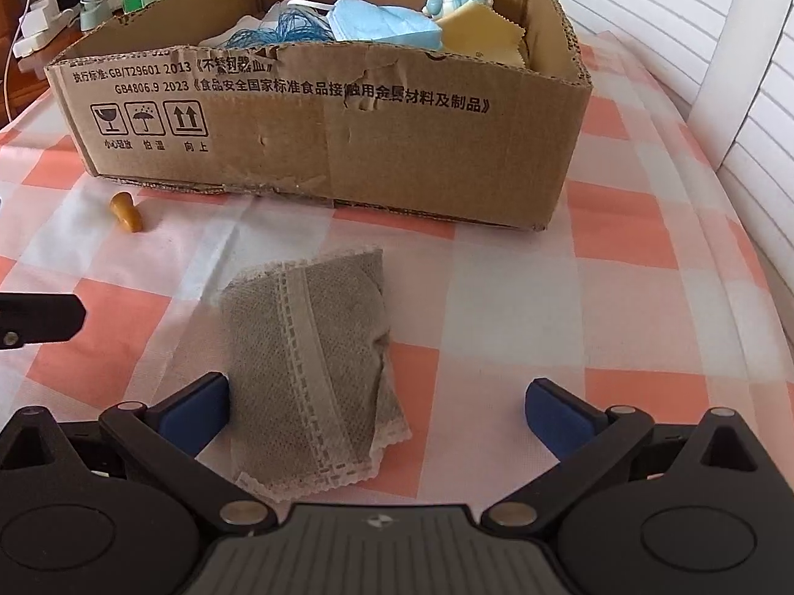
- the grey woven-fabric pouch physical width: 5.1 centimeters
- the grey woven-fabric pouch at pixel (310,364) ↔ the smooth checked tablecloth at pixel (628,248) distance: 15.6 centimeters
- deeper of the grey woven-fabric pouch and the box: The box
